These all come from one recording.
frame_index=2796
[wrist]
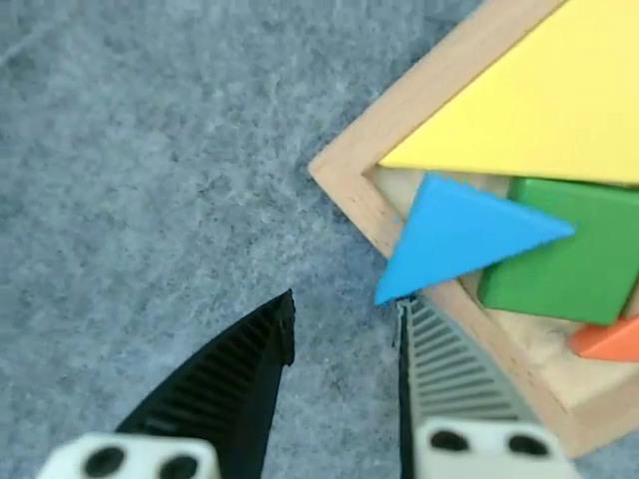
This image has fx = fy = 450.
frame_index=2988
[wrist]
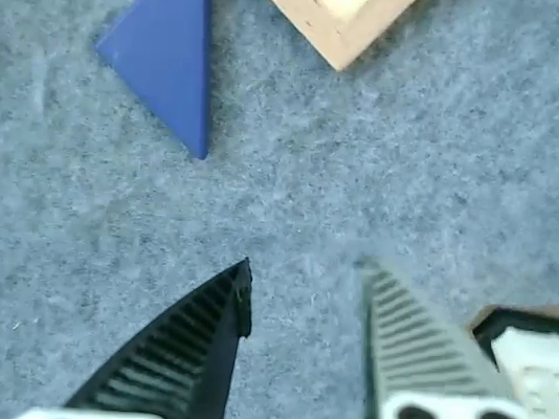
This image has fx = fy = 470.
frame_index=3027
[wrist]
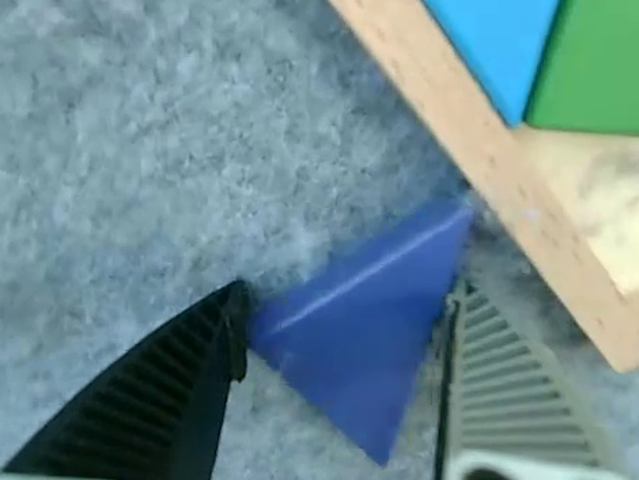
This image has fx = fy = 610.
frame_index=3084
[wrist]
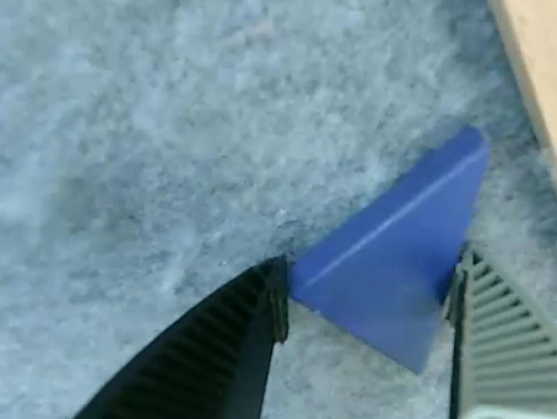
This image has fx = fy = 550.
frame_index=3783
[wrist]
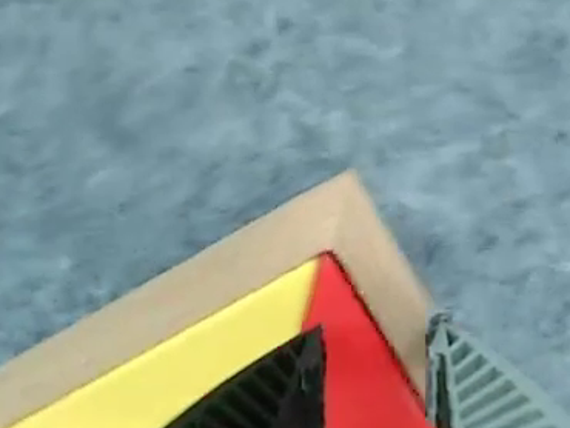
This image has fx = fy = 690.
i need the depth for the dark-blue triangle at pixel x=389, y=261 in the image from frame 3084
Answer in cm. 10.9 centimetres from the camera.
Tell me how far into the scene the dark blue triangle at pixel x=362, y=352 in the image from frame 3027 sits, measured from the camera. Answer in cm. It's roughly 11.9 centimetres from the lens.
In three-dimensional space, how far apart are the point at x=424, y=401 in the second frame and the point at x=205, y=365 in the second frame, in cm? That's roughly 4.1 centimetres.
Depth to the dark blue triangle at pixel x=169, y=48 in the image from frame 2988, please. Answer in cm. It's 14.2 centimetres away.
